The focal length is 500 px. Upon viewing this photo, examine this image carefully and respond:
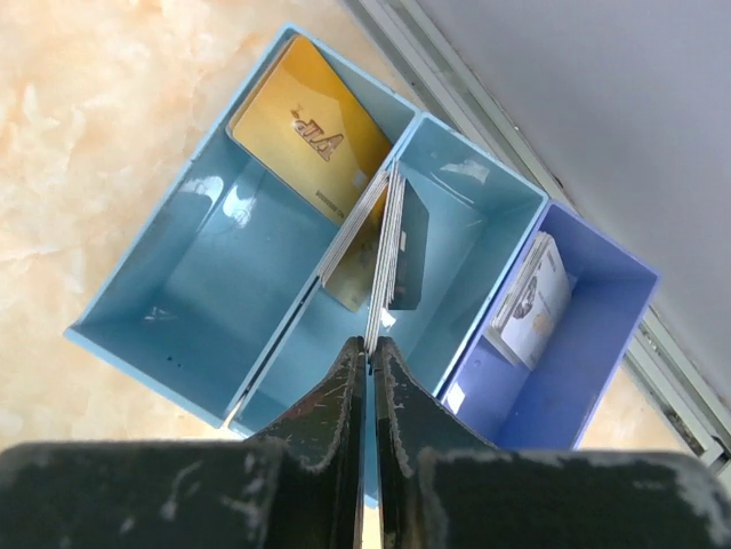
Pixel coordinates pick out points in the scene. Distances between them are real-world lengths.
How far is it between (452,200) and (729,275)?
0.17 m

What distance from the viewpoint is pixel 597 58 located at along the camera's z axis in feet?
0.83

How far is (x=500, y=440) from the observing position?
0.29m

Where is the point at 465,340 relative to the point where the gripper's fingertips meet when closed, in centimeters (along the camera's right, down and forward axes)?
(4.4, 0.9, 7.9)

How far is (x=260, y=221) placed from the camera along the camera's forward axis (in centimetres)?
28.8

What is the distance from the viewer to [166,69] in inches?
11.27

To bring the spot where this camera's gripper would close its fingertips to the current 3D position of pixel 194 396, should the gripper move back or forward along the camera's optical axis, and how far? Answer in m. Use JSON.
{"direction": "forward", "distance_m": 0.066}

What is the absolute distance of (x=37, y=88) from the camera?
27.6cm

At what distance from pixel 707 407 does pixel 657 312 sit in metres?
0.09

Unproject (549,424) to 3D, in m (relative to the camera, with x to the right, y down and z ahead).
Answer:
(0.098, 0.080, 0.258)

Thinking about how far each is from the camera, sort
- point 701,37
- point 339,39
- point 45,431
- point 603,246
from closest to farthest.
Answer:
1. point 701,37
2. point 603,246
3. point 45,431
4. point 339,39

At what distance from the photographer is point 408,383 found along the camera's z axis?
4.09 inches

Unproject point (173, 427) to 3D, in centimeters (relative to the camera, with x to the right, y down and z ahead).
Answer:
(-10.8, 8.5, 27.9)

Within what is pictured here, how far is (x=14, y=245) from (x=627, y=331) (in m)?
0.33

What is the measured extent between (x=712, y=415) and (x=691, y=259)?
0.16m

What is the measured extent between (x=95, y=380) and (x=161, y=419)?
0.04 m

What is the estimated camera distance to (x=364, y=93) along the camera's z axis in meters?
0.24

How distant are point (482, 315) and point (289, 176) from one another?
114mm

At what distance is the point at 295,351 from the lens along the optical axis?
288mm

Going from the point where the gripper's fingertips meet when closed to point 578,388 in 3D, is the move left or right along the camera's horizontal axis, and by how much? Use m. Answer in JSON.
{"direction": "right", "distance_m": 0.110}

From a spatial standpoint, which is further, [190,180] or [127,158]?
[127,158]

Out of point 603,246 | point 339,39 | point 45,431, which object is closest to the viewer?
point 603,246

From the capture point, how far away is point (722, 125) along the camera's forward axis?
21.8 cm

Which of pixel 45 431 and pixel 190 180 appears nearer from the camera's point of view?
pixel 190 180

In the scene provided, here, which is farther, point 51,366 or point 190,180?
point 51,366

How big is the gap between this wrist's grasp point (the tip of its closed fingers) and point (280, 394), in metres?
0.15

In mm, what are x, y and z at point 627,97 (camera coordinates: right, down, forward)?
(140, -94, 256)
